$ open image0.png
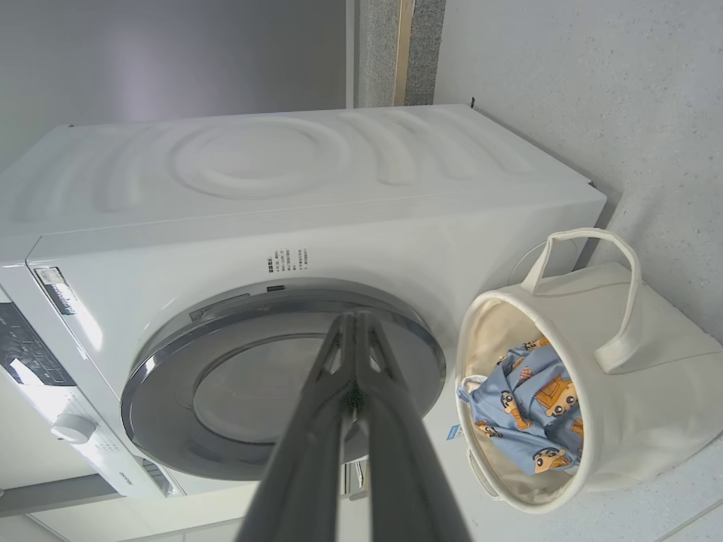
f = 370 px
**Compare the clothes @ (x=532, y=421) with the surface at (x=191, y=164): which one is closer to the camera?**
The clothes @ (x=532, y=421)

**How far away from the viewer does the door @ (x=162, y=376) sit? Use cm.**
About 46.3cm

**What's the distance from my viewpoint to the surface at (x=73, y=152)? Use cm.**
About 53.4cm

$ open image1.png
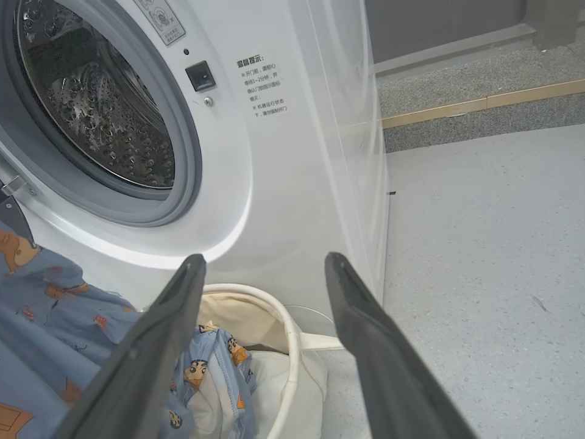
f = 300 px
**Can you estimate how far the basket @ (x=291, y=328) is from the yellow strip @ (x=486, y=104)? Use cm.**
About 82.9cm

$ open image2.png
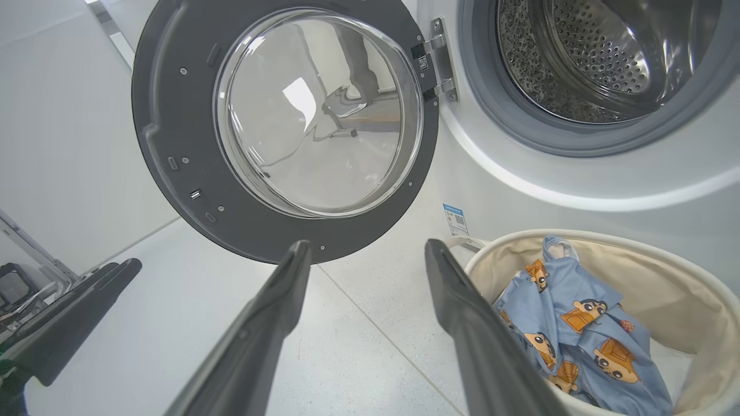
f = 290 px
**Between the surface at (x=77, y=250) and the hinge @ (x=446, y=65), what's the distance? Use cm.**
About 189.5cm

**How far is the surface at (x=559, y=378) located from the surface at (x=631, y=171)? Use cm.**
About 28.4cm

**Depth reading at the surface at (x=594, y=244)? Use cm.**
About 42.4cm

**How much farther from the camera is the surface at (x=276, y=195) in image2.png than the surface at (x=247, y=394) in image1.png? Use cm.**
7.8cm

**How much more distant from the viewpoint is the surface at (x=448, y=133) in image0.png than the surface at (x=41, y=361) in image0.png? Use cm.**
About 22.9cm

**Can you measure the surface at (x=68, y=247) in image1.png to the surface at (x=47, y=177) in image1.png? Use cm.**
About 17.3cm

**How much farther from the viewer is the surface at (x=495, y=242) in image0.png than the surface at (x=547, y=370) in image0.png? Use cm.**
About 7.4cm

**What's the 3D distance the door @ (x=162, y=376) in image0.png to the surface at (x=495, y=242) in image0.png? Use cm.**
About 46.7cm

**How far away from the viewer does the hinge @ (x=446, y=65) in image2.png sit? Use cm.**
About 50.8cm

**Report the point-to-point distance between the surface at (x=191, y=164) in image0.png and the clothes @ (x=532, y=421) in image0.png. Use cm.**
About 54.2cm

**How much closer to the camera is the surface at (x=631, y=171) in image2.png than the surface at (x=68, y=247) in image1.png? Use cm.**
17.2cm

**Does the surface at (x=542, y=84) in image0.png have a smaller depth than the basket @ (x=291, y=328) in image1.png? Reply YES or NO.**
NO

